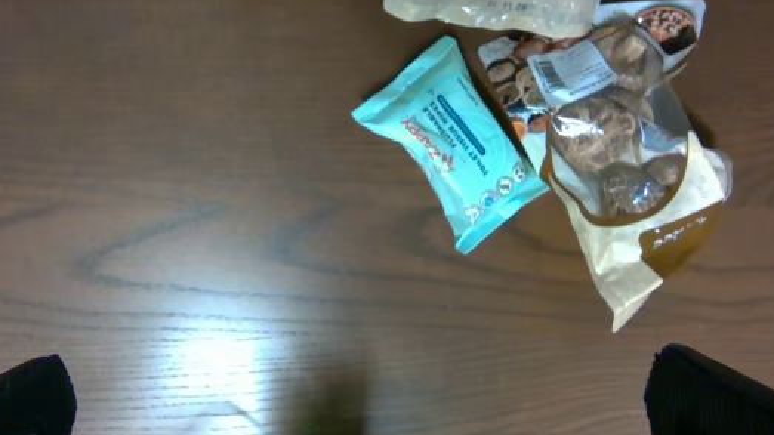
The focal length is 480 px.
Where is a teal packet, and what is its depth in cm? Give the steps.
Location: (428, 111)
Edges: (400, 74), (512, 216)
Span in pixels = sqrt((512 - 400)^2 + (216 - 74)^2) = 181 px
Physical span ≈ 12.4 cm
Depth = focal length * physical span / span in pixels = 480 * 12.4 / 181 = 32.9 cm
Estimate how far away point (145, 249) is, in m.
0.343
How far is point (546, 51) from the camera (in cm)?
32.7
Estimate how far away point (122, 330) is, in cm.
34.9
